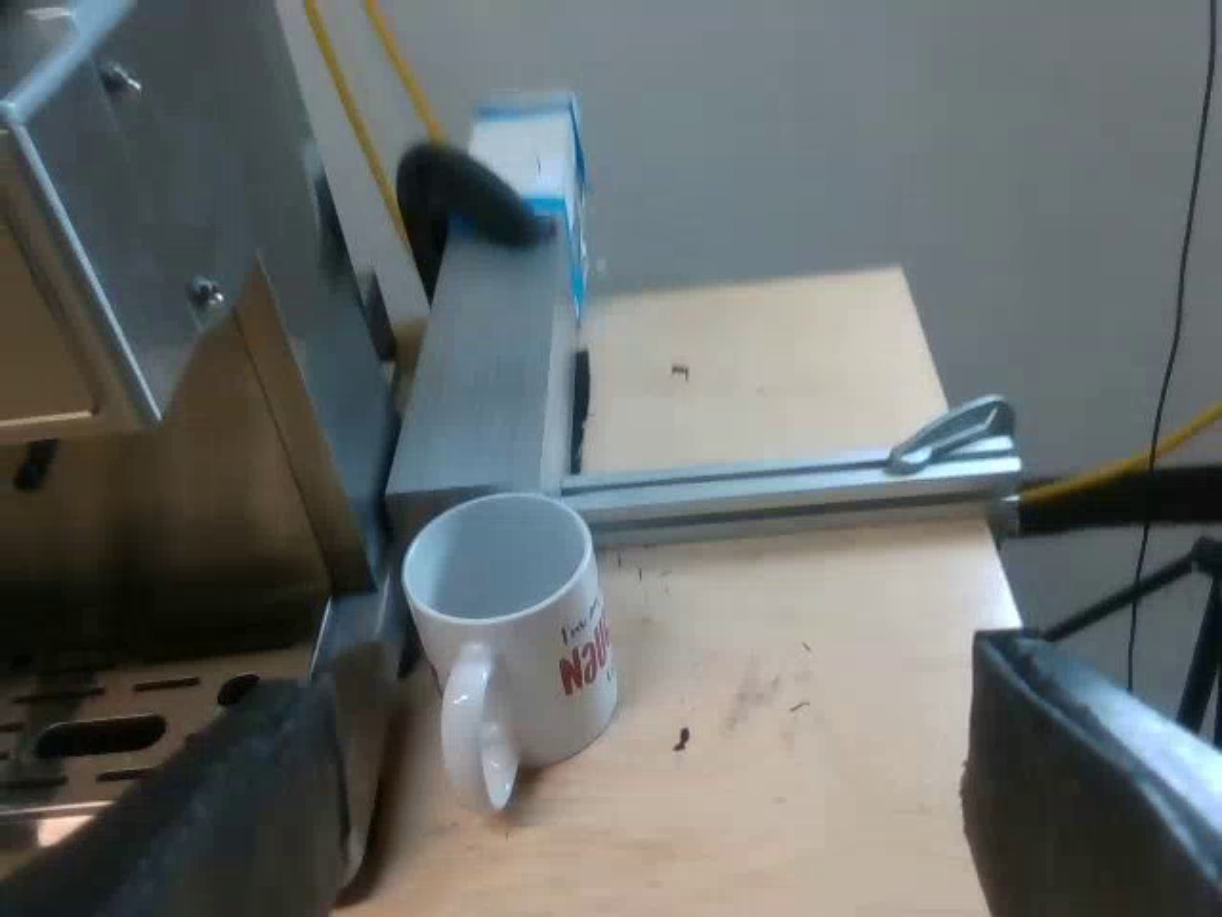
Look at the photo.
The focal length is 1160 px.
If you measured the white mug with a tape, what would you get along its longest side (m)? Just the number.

0.120

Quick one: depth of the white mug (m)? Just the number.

0.460

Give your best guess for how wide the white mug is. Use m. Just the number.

0.076

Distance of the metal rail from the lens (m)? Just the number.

0.603

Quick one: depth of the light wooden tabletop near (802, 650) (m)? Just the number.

0.555

